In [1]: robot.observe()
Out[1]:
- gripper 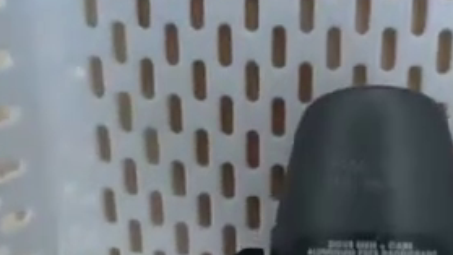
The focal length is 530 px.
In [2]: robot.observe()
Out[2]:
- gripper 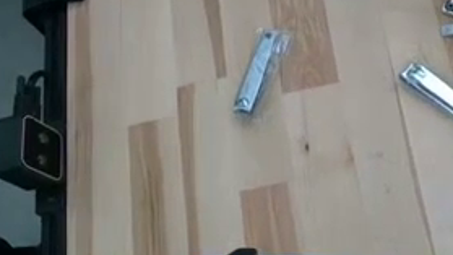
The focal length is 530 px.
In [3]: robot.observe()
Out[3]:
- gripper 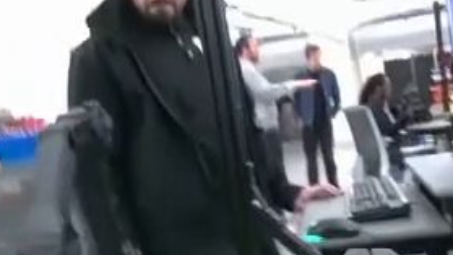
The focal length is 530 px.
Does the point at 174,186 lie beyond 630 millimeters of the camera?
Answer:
yep
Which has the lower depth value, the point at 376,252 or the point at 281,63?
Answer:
the point at 376,252
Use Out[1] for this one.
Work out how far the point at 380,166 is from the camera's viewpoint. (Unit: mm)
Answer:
90 millimeters
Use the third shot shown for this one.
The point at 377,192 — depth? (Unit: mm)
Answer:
1396 millimeters
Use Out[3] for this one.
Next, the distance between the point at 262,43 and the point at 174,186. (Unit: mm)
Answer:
3727 millimeters
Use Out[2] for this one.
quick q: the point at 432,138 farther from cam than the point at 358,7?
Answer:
nope
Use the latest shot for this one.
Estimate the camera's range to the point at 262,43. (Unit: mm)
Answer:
4746 millimeters
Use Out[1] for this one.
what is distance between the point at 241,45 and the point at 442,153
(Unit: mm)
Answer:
62 millimeters
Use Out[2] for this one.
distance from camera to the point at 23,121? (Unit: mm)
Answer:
425 millimeters
